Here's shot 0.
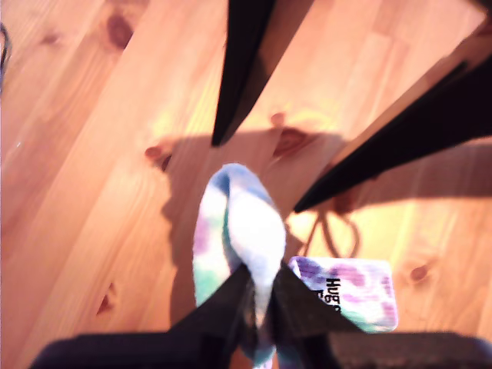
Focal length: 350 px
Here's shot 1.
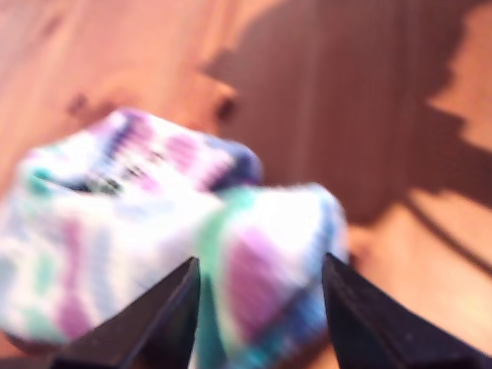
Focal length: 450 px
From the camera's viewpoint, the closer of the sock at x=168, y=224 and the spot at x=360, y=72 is the sock at x=168, y=224.
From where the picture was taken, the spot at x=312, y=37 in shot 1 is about 221 mm away.
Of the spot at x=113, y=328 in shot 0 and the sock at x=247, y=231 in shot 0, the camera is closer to the sock at x=247, y=231 in shot 0.
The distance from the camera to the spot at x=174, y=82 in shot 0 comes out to 361 mm.
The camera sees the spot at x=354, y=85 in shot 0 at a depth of 365 mm.
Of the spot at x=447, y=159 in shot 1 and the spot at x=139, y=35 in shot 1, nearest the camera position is the spot at x=447, y=159 in shot 1.
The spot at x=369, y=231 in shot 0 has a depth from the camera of 335 mm.
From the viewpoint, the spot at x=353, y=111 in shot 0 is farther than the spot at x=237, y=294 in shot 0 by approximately 262 mm.
